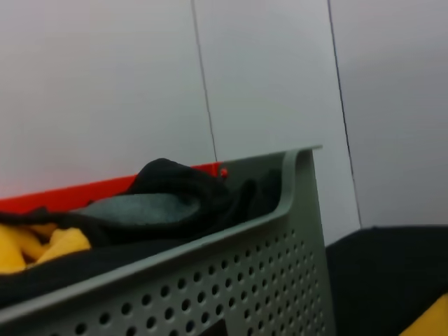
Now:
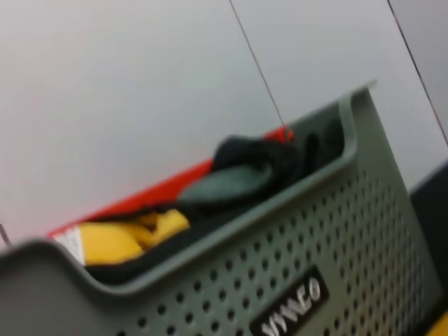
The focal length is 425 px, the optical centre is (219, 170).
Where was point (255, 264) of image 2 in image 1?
[157, 311]
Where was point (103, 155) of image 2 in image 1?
[11, 143]
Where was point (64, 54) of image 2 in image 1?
out of view
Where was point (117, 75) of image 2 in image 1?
[54, 61]
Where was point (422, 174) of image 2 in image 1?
[332, 241]
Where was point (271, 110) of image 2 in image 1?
[208, 143]
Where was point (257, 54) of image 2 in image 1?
[208, 84]
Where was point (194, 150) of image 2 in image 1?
[118, 162]
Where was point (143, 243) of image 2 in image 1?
[28, 255]
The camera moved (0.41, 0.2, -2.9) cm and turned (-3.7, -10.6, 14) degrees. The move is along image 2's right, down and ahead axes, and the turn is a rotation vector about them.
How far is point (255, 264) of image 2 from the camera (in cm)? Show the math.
In image 1: (157, 311)
Lens distortion: small
Without the rotation = (157, 311) rotated by (3.7, 10.6, -14) degrees = (268, 282)
Disparity in y = 282 - 264 = 18 px
Pixels from centre = 282 - 170 = 112 px
Depth = (focal length * move down - pixels from centre * move ahead) / disparity = (425 * 0.2 - 112 * (-2.9)) / 18 = (85 - (-324.8)) / 18 = 409.8 / 18 = 22.8 cm
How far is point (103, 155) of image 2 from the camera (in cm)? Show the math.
In image 1: (11, 143)
Lens distortion: small
Without the rotation = (11, 143) rotated by (3.7, 10.6, -14) degrees = (97, 157)
Disparity in x = 97 - 103 = -6 px, too small to triangulate
Estimated depth ≈ 45.8 cm
